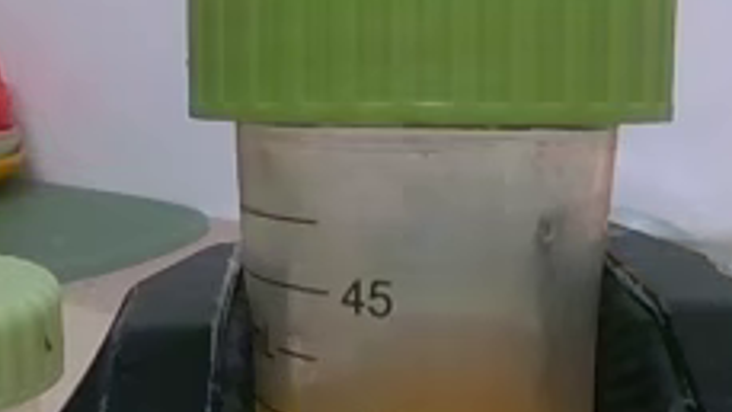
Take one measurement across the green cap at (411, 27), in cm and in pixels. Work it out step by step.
Actual size ≈ 3.3 cm
Edge pixels: (190, 27), (672, 27)
Apparent size = 672 - 190 = 482 px
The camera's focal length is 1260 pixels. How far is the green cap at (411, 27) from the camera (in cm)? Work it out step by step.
Distance from the camera = focal length × actual size / apparent size = 1260 × 3.3 / 482 = 8.6 cm
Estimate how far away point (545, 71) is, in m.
0.078
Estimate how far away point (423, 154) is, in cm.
8.1
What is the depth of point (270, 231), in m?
0.089
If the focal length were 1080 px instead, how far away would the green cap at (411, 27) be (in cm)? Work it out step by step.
Distance from the camera = focal length × actual size / apparent size = 1080 × 3.3 / 482 = 7.4 cm
